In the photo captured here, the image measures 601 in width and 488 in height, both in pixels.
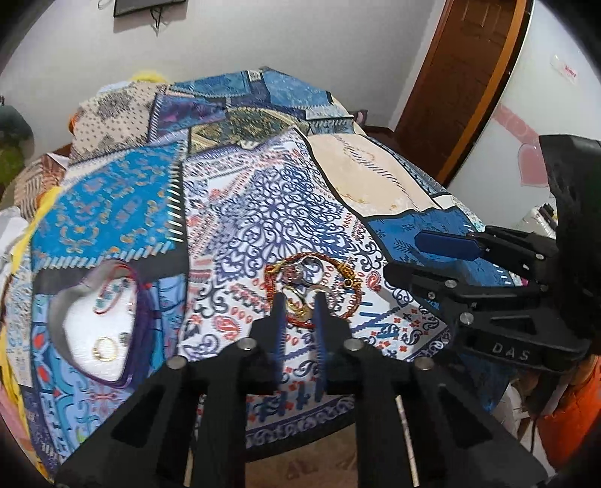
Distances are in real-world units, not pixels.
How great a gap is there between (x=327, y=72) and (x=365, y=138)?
1.377 metres

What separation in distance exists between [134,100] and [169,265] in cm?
49.8

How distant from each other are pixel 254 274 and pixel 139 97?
572 mm

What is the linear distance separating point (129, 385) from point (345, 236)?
0.200 meters

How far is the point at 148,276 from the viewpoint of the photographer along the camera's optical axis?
17.2 centimetres

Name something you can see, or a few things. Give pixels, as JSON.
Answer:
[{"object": "heart box", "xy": [101, 319]}]

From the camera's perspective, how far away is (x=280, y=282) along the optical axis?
6.00 inches

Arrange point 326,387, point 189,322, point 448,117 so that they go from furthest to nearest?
point 448,117
point 189,322
point 326,387

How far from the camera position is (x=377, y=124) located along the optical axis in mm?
1933

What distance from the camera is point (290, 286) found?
0.499ft

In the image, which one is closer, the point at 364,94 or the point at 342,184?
the point at 342,184

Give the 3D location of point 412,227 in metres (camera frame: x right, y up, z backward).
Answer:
(0.112, 0.014, -0.214)

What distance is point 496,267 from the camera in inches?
8.84

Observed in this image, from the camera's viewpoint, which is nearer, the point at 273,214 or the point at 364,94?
the point at 273,214

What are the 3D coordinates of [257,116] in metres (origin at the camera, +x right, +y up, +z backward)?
(-0.090, 0.257, -0.420)

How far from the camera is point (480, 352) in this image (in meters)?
0.070

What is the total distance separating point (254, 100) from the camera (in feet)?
1.818

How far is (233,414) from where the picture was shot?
47 millimetres
